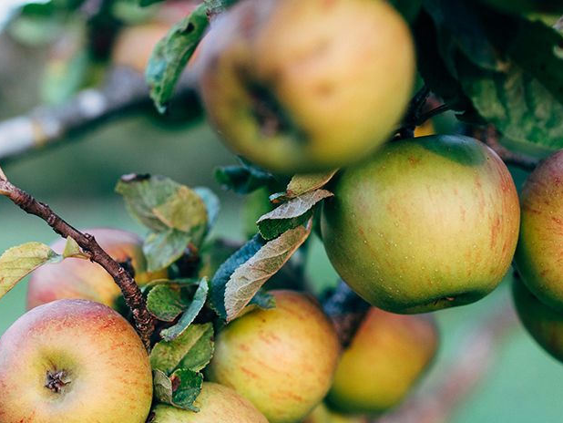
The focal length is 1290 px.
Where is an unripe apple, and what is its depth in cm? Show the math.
Location: (424, 224)
Endpoints: (327, 251), (515, 196)
Size in the image = sqrt((515 - 327)**2 + (251 - 196)**2) = 196 px
Actual size ~ 7.4 cm
Depth = focal length * actual size / size in the image = 1290 * 7.4 / 196 = 48.7 cm
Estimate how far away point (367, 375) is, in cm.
60.5
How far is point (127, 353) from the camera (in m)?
0.495
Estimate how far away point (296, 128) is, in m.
0.428
